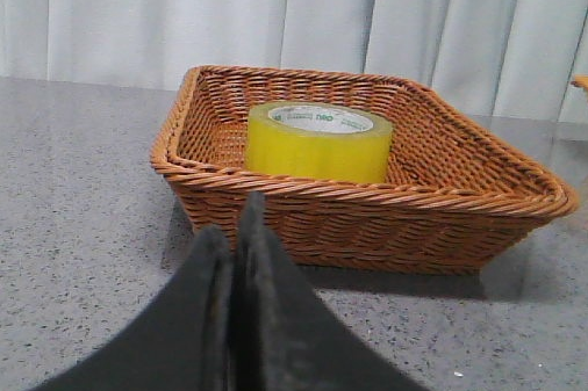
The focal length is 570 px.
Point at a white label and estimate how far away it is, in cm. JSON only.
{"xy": [306, 117], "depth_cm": 48.3}
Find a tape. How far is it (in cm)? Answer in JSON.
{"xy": [314, 140], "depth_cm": 39.4}
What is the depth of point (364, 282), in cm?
33.8
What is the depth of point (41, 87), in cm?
74.9
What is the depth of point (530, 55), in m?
0.780
